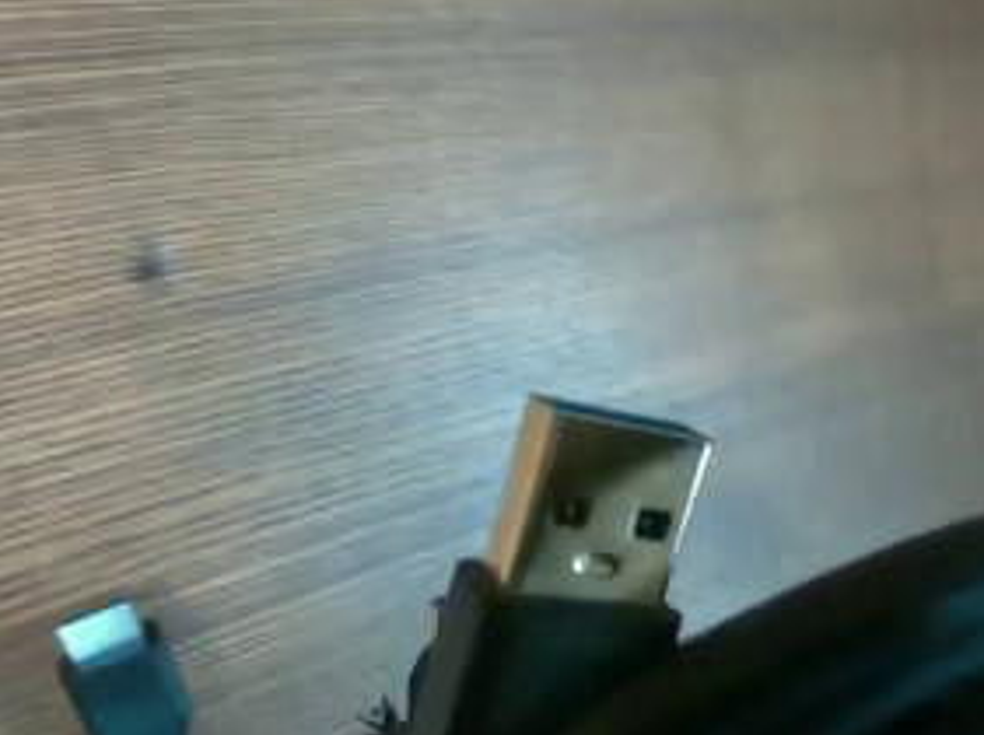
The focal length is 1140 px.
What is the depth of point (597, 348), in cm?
32.9
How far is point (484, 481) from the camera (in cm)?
30.3
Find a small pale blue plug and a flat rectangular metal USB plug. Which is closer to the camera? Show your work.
Small pale blue plug: at (103, 645), depth ≈ 23.9 cm
Flat rectangular metal USB plug: at (600, 512), depth ≈ 7.6 cm
Depths: 7.6 < 23.9
Closer to the camera: flat rectangular metal USB plug
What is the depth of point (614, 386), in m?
0.33
